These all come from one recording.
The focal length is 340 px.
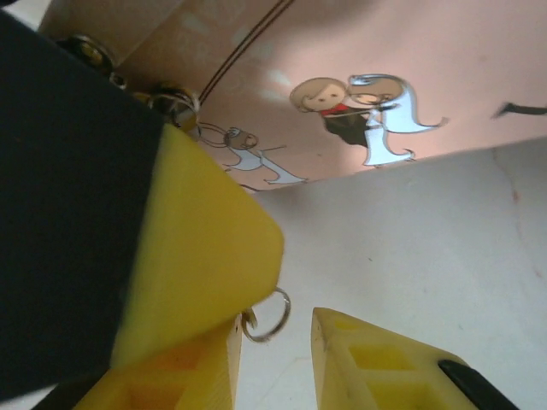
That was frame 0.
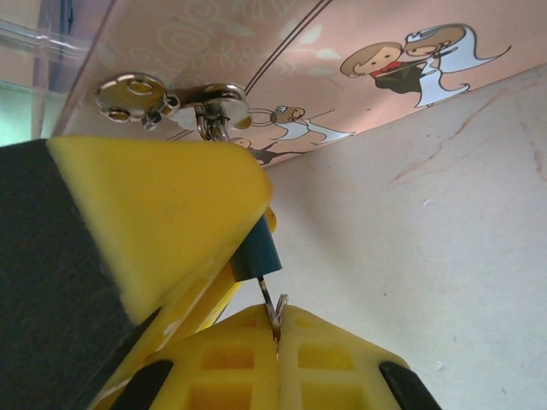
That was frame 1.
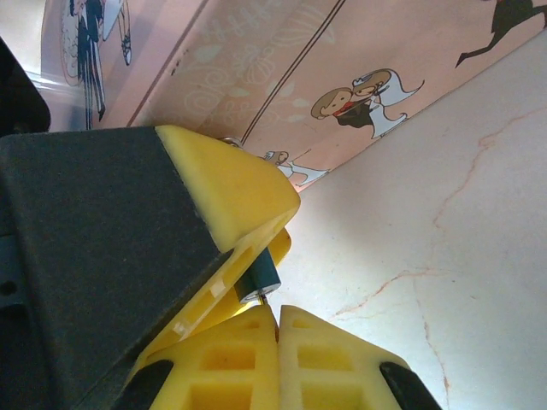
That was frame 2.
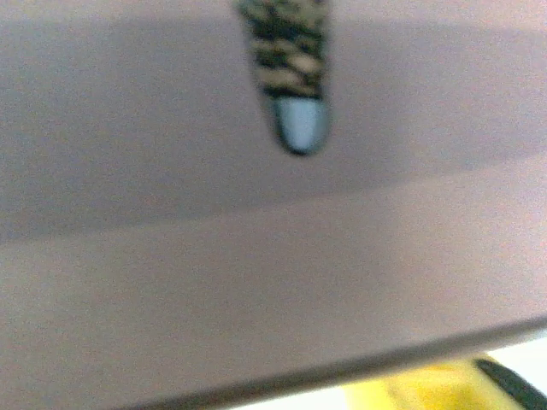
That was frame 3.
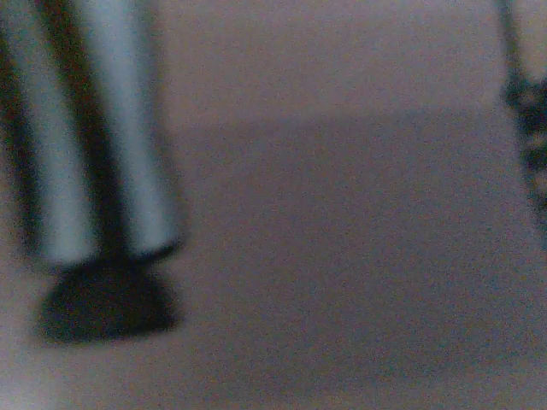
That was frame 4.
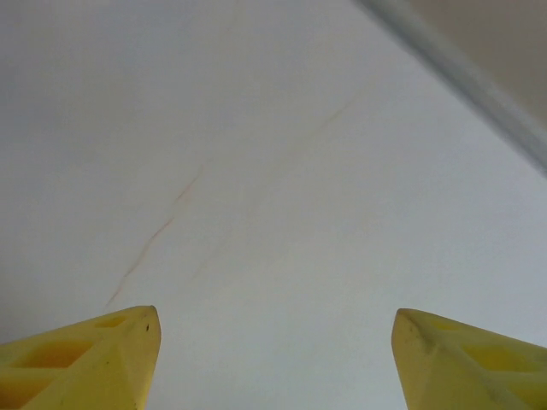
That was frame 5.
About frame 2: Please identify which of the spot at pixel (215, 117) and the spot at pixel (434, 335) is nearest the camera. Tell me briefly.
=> Pretty sure it's the spot at pixel (215, 117).
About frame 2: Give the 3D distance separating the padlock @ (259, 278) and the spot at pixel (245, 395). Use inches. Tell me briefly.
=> It's about 1.4in.
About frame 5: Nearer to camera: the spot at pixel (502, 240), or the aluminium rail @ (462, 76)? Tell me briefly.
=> That would be the spot at pixel (502, 240).
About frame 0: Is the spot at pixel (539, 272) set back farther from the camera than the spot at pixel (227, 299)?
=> Yes
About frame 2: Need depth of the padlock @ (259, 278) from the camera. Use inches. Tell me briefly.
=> 3.5in.
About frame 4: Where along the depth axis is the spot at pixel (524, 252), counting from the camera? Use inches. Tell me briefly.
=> 4.2in.
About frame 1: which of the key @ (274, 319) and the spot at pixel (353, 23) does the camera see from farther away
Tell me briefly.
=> The key @ (274, 319) is farther.
